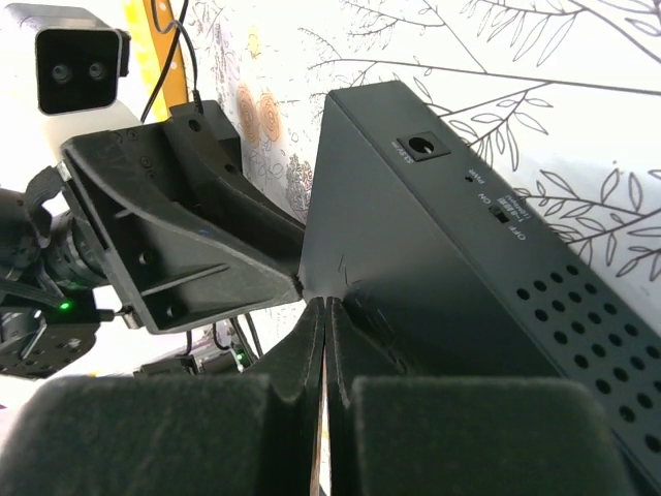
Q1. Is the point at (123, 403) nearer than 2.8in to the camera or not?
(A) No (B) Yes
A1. (B)

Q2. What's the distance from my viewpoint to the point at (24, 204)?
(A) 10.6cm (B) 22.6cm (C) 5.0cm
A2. (B)

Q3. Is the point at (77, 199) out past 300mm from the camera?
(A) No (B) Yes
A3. (A)

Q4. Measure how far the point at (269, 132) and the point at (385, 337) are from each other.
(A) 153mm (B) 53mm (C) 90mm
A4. (A)

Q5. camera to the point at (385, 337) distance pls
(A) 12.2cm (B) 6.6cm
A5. (A)

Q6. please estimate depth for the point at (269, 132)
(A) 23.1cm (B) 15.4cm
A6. (A)

